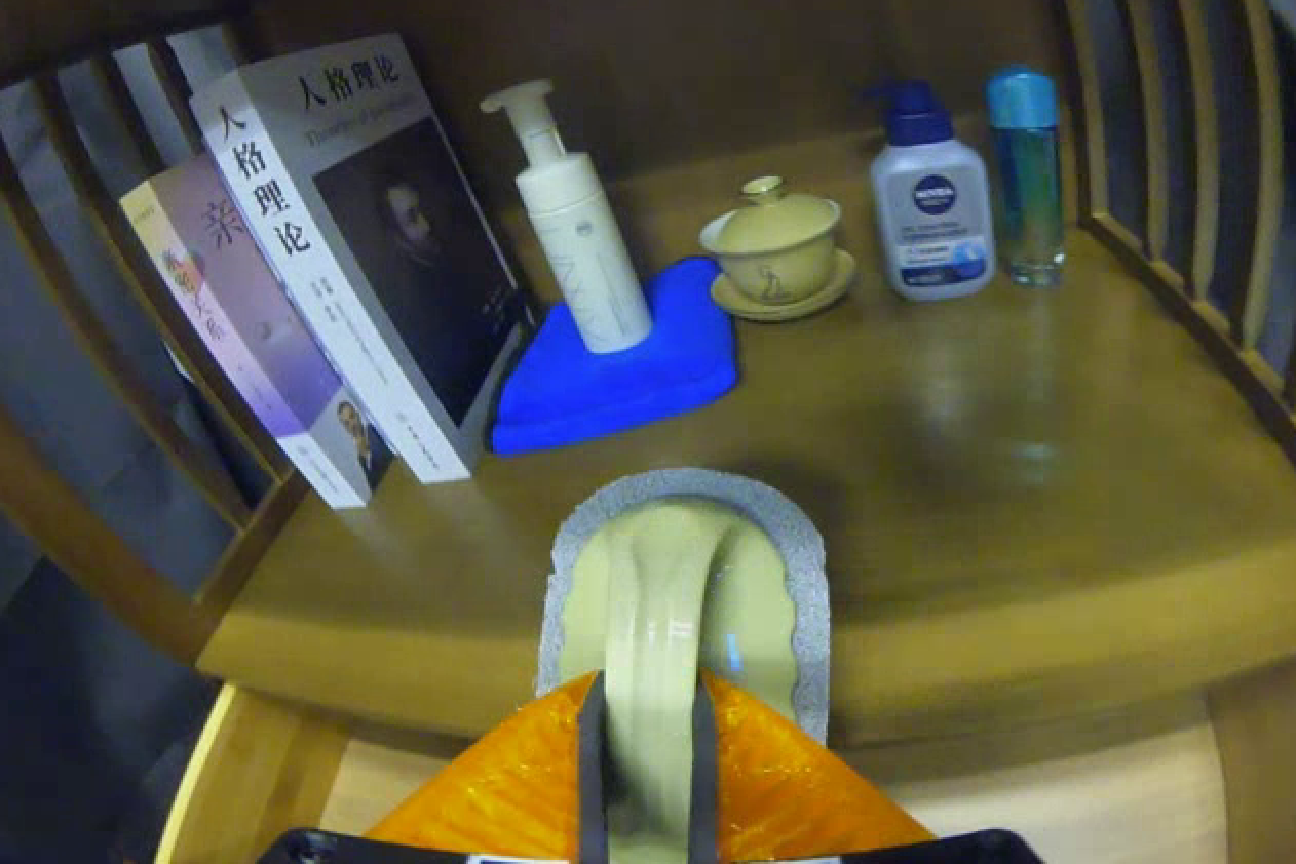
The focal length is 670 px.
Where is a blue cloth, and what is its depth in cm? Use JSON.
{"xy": [580, 395], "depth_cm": 33.9}
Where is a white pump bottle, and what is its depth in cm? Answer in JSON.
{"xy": [561, 189], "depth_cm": 32.1}
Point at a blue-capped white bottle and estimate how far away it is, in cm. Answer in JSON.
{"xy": [927, 175], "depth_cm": 29.9}
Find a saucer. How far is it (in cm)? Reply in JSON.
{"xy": [736, 302], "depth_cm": 37.5}
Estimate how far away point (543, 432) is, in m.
0.341
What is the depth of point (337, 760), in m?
0.345
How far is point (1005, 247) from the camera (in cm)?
33.6
